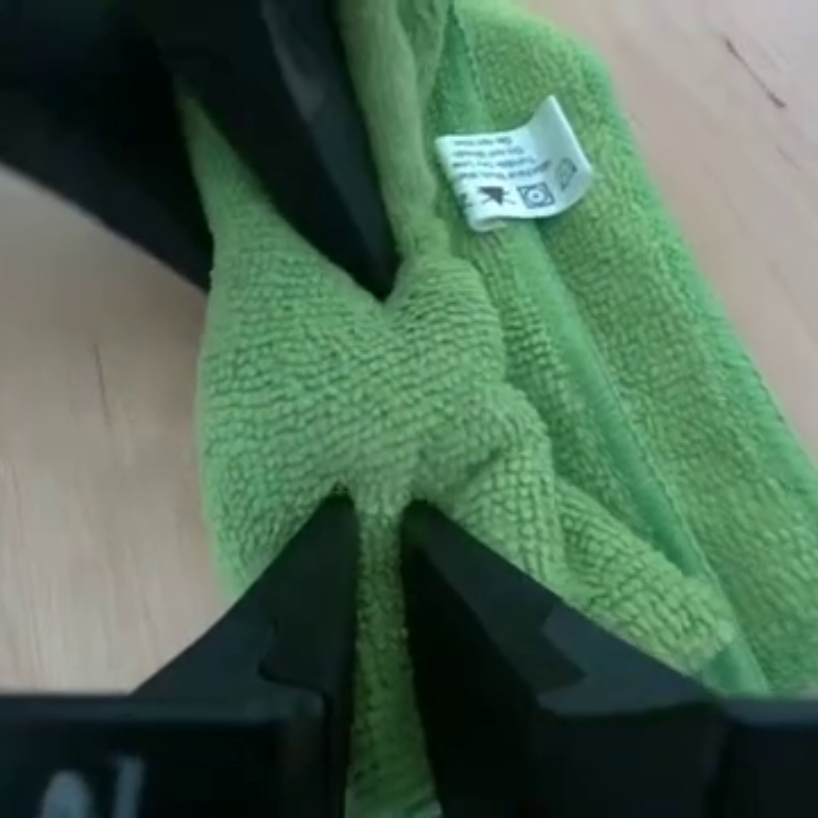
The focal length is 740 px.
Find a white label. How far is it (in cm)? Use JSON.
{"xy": [514, 167], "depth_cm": 12.8}
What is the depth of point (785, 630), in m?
0.10
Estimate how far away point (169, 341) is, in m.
0.12
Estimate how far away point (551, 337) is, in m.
0.12
